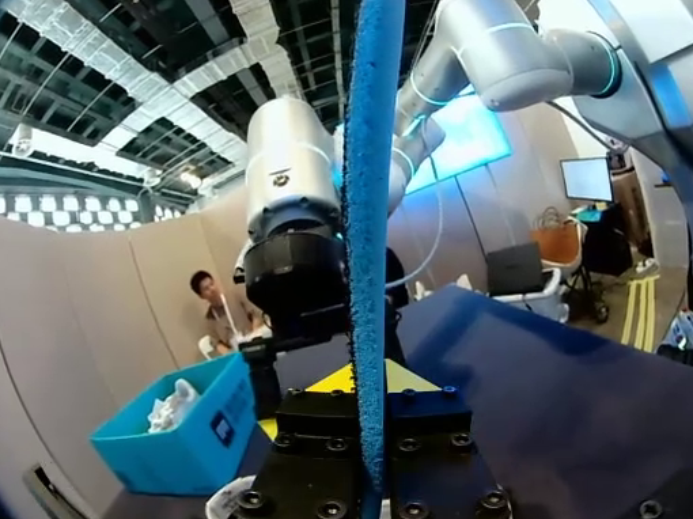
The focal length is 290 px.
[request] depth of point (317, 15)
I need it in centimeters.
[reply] Point (317, 15) sits about 386.7 centimeters away.
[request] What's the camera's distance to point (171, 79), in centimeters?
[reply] It's roughly 377.4 centimeters from the lens.
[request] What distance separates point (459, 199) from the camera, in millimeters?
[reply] Depth: 2027 millimeters.
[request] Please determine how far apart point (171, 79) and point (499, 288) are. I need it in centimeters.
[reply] Approximately 584.9 centimeters.
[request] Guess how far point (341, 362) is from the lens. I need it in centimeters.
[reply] It's about 73.2 centimeters away.
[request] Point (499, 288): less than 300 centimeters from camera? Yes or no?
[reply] yes
